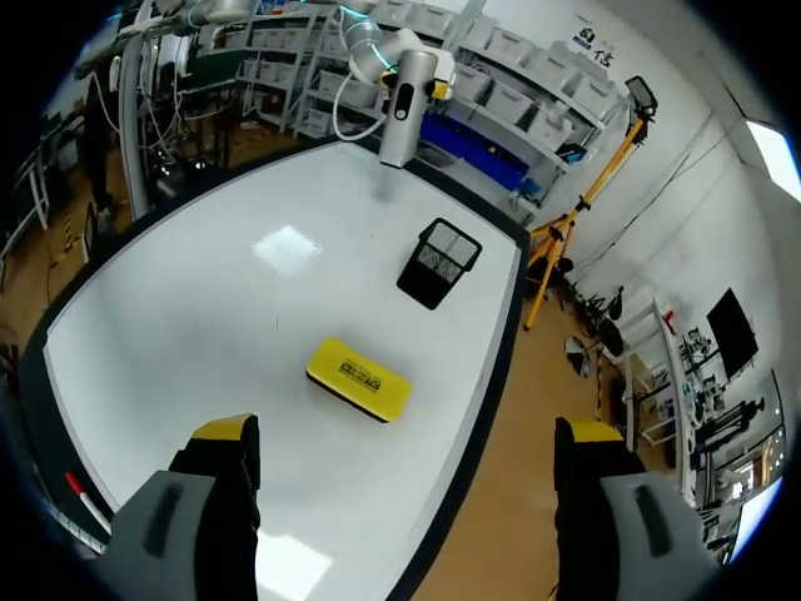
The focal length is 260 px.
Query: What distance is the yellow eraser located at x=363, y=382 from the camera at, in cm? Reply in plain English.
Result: The distance between the lens and the yellow eraser located at x=363, y=382 is 26.5 centimeters.
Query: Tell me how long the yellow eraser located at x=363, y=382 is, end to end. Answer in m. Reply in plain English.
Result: At full length, the yellow eraser located at x=363, y=382 measures close to 0.110 meters.
